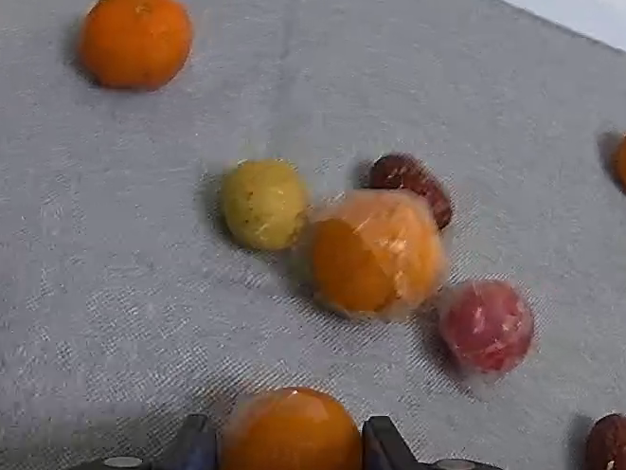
<question>Scanning the photo bottom row first and moving up, which gets encountered later, the red fruit at pixel x=484, y=318 or the small orange at pixel x=136, y=32?</question>
<answer>The small orange.</answer>
<question>Which way, right or left, should the view swing so the shot moves off the small orange at pixel x=136, y=32 and onto the yellow fruit at pixel x=263, y=199?</question>
<answer>Right.</answer>
<question>Suppose a pointer is wrongly resting on the red fruit at pixel x=484, y=318 instead of the small orange at pixel x=136, y=32. To fix it, should it slide left or right in the picture?</question>
<answer>Left.</answer>
<question>If the picture were flipped upside down, would the yellow fruit at pixel x=263, y=199 be below the small orange at pixel x=136, y=32?</question>
<answer>No.</answer>
